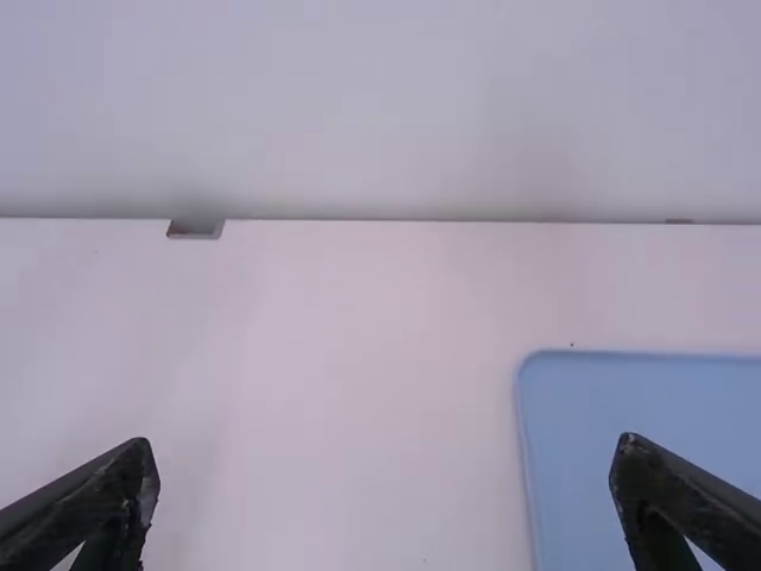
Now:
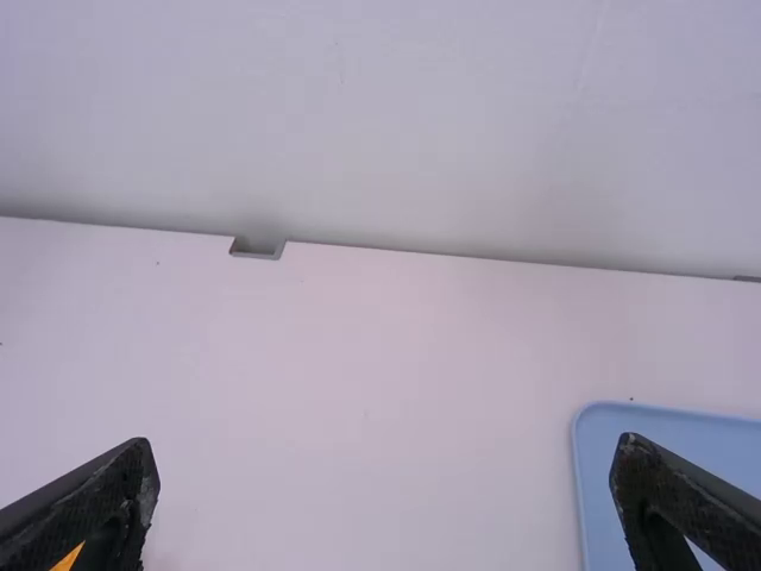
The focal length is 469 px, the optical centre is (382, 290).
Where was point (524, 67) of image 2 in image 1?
[440, 20]
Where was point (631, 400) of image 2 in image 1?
[572, 346]
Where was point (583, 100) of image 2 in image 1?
[502, 52]
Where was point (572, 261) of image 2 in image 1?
[512, 216]
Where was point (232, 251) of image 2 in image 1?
[169, 234]
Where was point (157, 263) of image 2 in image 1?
[91, 252]
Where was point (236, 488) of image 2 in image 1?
[186, 468]
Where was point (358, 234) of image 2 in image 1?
[298, 207]
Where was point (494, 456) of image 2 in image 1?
[440, 411]
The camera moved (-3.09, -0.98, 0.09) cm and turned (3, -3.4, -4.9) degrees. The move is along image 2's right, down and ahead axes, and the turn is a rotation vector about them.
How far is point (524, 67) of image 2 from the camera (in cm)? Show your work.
Match in image 1: (440, 20)
Lens distortion: small
With the camera's turn undone = (440, 20) rotated by (-3, 3.4, 4.9) degrees = (488, 56)
Parallax in x = 488 - 524 = -36 px
Pixels from centre = 488 - 382 = 106 px
Depth = (focal length * move right - pixels from centre * move ahead) / parallax = (469 * (-3.09) - 106 * 0.09) / (-36) = (-1449.21 - 9.54) / (-36) = -1458.75 / (-36) = 40.5 cm
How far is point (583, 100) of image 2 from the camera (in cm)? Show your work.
Match in image 1: (502, 52)
Lens distortion: small
With the camera's turn undone = (502, 52) rotated by (-3, 3.4, 4.9) degrees = (548, 90)
Parallax in x = 548 - 583 = -35 px
Pixels from centre = 548 - 382 = 166 px
Depth = (focal length * move right - pixels from centre * move ahead) / parallax = (469 * (-3.09) - 166 * 0.09) / (-35) = (-1449.21 - 14.94) / (-35) = -1464.15 / (-35) = 41.8 cm
